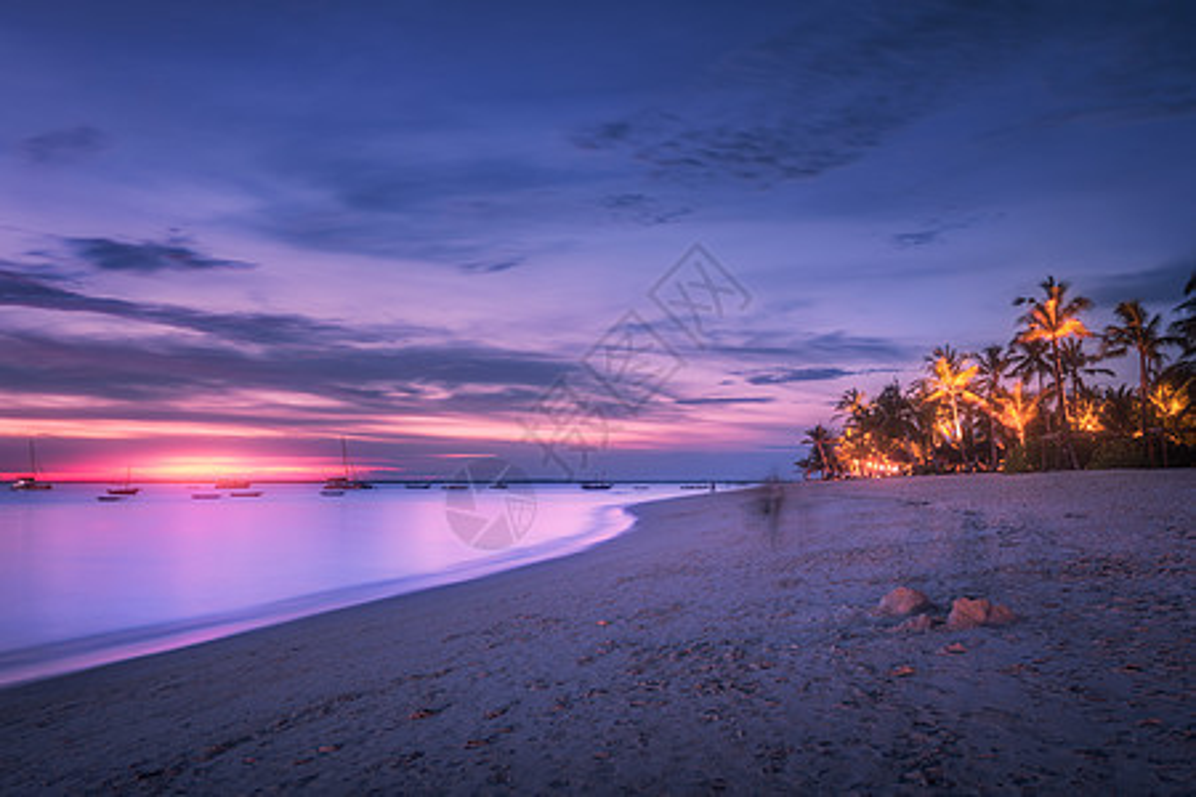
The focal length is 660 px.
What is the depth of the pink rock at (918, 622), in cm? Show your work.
Edge pixels: (897, 626), (939, 619)
Actual size ≈ 39.3 cm
Apparent size = √((939 − 897)² + (626 − 619)²) = 43 px
Distance = focal length × actual size / apparent size = 660 × 39.3 / 43 = 603.2 cm
